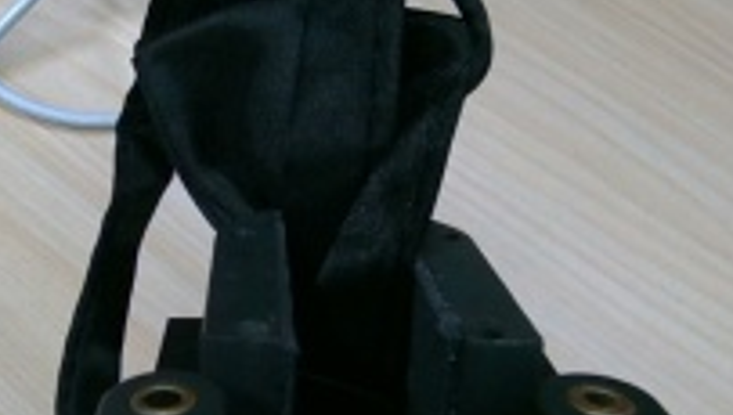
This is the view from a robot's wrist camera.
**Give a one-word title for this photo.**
Fabric

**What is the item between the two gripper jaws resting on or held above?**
It is above a surface with a light wood grain.

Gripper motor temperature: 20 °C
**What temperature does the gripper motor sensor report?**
The gripper motor sensor reports 20 °C.

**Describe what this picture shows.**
A dark gripper with two jaws has a piece of black cloth between them, with a pale wood-grain surface behind and part of a light-coloured cable at the upper left.

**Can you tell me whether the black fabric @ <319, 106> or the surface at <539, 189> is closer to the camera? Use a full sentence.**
Between the black fabric @ <319, 106> and the surface at <539, 189>, the lens is nearest to the black fabric @ <319, 106>.

